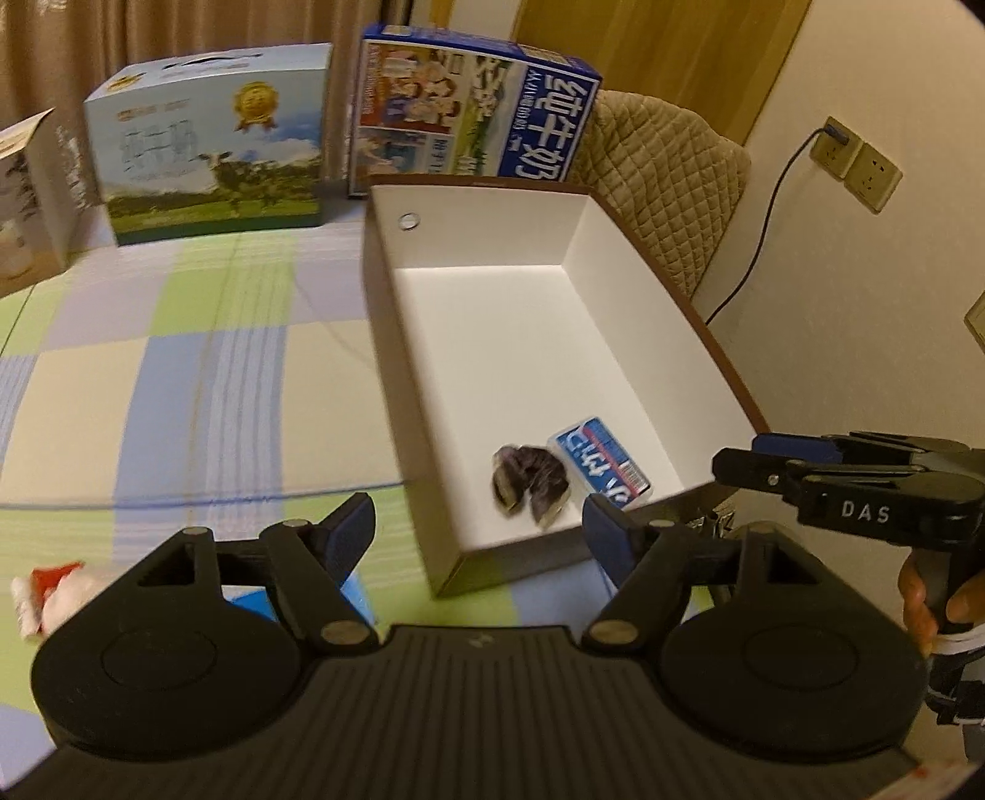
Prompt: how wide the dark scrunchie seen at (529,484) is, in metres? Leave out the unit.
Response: 0.059

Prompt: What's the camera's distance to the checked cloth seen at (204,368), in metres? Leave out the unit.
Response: 0.355

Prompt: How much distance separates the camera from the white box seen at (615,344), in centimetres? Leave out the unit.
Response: 46.6

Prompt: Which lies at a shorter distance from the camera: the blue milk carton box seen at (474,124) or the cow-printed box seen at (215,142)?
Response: cow-printed box

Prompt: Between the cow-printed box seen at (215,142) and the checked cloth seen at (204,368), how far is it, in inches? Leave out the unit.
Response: 9.5

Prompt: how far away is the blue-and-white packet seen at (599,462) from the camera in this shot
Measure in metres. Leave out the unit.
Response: 0.346

